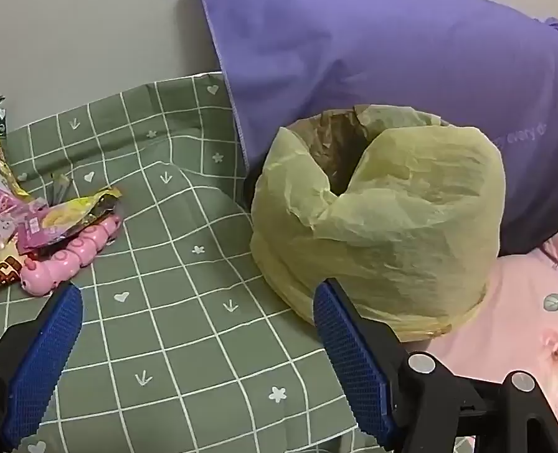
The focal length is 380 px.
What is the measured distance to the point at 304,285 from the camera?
32.3 cm

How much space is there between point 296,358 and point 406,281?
0.364ft

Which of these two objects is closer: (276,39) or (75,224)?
(75,224)

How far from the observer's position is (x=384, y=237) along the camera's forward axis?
26.1 centimetres

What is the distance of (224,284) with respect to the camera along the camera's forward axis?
371 millimetres

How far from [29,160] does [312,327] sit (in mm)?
407

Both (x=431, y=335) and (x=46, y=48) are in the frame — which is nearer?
(x=431, y=335)

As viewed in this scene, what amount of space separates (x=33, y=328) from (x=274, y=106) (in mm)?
420

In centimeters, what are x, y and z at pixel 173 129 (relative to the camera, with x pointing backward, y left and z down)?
(-49.2, 14.0, -13.1)

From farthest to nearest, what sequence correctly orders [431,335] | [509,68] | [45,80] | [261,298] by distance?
[509,68], [45,80], [261,298], [431,335]

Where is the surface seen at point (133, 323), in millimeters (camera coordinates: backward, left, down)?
(-321, 127, 90)

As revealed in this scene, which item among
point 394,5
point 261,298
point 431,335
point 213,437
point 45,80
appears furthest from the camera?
point 394,5

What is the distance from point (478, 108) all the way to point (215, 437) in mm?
636

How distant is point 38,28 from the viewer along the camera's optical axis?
37.8 cm

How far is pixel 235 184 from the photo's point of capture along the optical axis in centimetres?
52.3

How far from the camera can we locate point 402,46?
48.6 centimetres

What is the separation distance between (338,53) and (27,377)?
18.75 inches

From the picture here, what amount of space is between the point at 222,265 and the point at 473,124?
19.82 inches

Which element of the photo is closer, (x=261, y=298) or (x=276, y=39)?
(x=261, y=298)

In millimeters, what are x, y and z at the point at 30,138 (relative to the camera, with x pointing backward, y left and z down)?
(-423, 326, -114)

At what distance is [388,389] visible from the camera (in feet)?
0.246

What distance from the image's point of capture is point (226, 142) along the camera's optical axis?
20.03 inches

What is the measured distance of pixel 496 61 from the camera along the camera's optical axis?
59.7 cm
